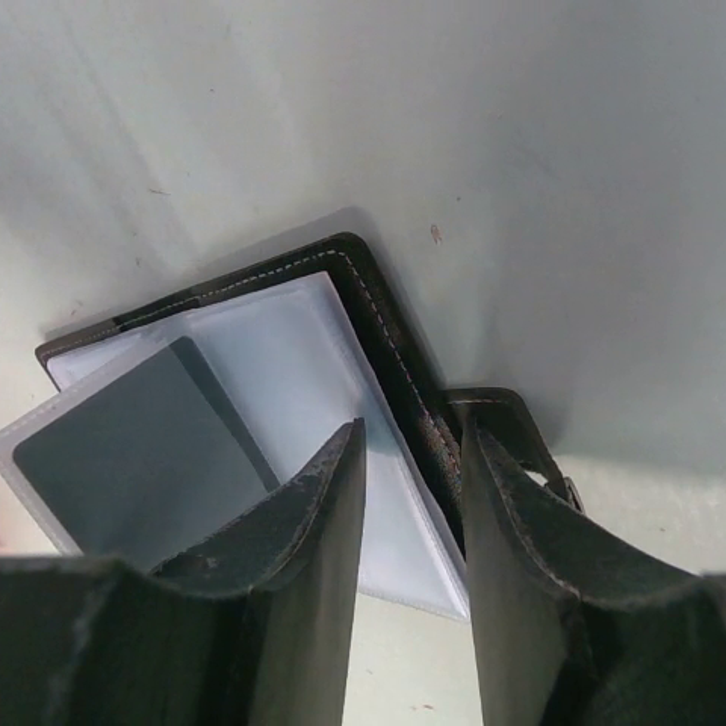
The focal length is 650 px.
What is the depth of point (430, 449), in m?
0.151
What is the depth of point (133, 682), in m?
0.035
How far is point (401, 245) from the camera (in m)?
0.133
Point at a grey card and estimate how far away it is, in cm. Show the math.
Pixel: (127, 456)
Edge pixels: (60, 522), (221, 419)
Size in pixels = √((221 - 60)² + (522 - 419)²) = 191 px
Real size ≈ 4.8 cm
Distance from the camera = focal length · real size / size in pixels = 650 · 4.8 / 191 = 16.3 cm
